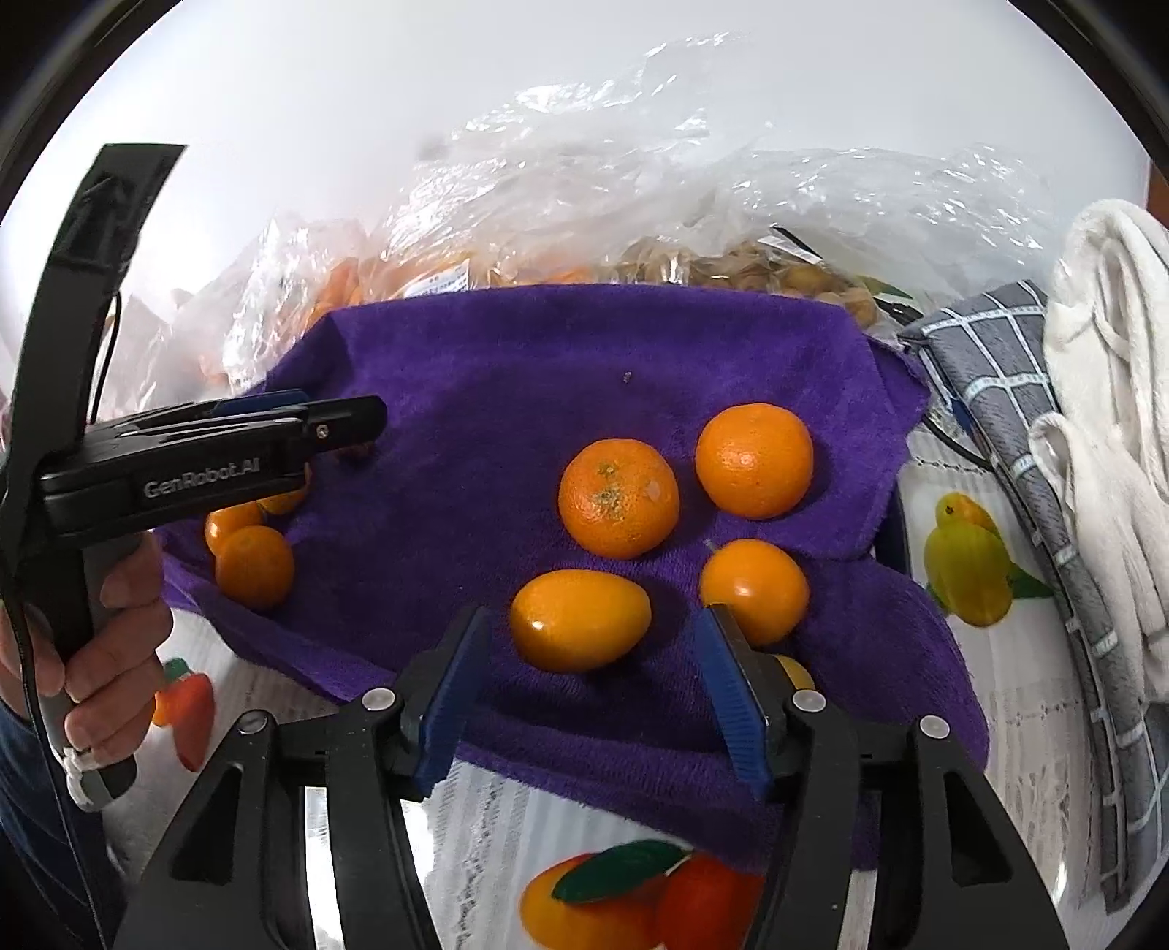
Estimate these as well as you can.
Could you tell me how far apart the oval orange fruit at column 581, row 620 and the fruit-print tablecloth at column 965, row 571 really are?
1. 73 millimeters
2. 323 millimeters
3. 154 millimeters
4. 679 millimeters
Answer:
3. 154 millimeters
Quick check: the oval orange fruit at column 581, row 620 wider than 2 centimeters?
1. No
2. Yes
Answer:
2. Yes
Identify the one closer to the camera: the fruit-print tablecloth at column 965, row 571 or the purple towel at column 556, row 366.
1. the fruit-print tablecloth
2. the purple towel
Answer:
1. the fruit-print tablecloth
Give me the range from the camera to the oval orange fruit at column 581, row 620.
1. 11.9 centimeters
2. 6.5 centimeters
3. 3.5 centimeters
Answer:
1. 11.9 centimeters
